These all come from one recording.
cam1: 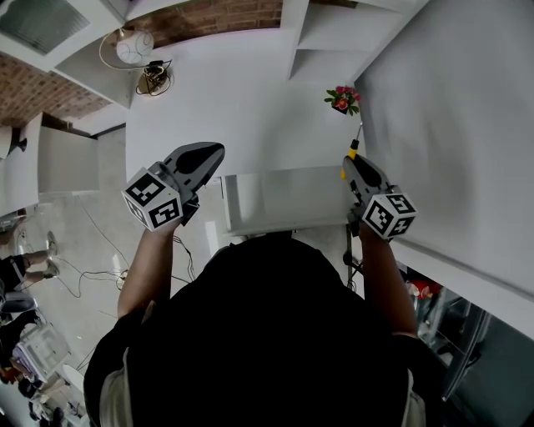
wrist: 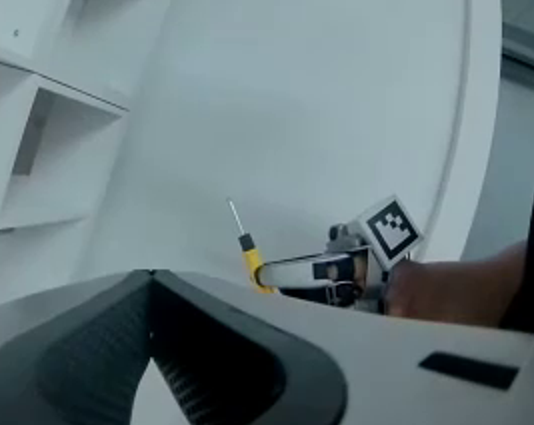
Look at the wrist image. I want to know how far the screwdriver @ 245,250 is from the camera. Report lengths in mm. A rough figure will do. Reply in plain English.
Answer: 377 mm from the camera.
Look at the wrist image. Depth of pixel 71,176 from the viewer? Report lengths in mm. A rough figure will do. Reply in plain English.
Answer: It's about 606 mm away.
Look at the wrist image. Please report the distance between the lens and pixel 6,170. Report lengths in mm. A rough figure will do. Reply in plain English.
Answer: 335 mm, roughly.
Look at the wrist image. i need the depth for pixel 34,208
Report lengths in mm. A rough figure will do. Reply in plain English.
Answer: 470 mm from the camera.
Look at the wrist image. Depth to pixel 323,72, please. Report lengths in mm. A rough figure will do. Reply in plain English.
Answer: Around 736 mm.
